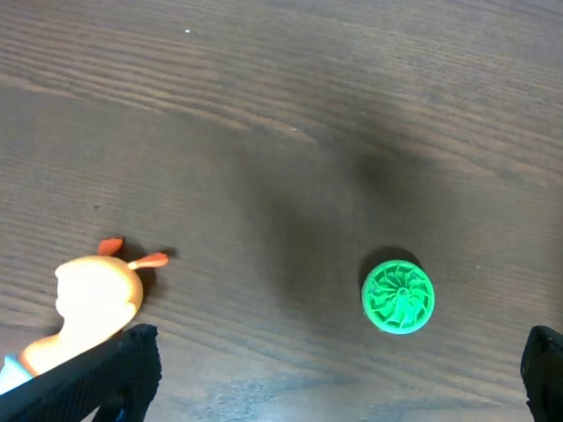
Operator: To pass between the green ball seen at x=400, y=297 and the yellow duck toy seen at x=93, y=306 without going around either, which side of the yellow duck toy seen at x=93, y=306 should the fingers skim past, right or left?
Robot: right
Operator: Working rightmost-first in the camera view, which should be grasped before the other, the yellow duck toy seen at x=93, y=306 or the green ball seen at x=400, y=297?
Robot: the green ball
